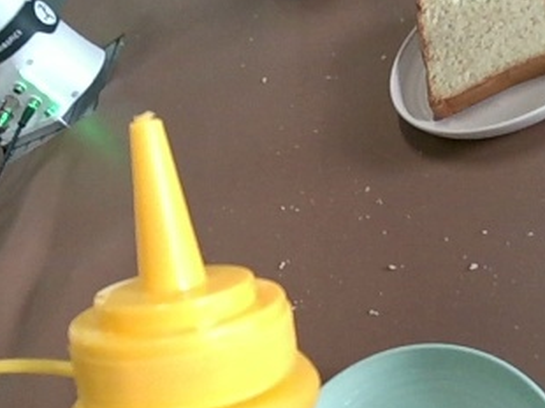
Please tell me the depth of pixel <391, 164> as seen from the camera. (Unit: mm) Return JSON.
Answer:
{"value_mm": 576}
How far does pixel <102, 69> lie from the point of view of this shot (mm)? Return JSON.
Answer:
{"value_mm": 1107}
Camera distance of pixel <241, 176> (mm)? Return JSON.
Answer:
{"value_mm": 694}
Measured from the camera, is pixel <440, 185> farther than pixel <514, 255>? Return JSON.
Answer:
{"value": true}
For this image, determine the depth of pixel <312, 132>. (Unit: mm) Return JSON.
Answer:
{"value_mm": 668}
